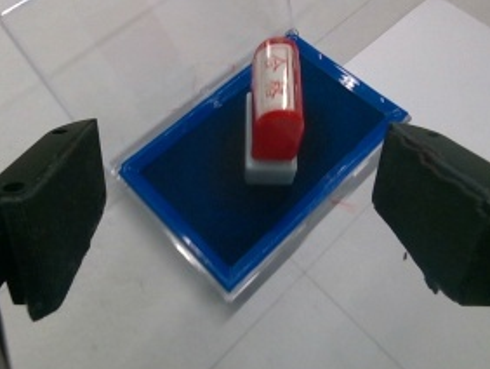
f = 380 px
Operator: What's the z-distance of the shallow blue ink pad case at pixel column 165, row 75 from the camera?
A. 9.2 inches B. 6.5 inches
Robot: A.
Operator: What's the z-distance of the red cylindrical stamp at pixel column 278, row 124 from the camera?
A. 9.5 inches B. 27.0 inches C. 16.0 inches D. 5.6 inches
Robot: D.
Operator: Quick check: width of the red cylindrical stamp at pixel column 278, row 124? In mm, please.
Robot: 19 millimetres
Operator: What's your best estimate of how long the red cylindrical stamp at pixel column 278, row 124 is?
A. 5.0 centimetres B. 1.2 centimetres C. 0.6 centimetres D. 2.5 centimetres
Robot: A.
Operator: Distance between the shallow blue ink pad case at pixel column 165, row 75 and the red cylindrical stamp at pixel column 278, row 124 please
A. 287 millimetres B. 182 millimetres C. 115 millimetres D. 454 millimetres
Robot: C.
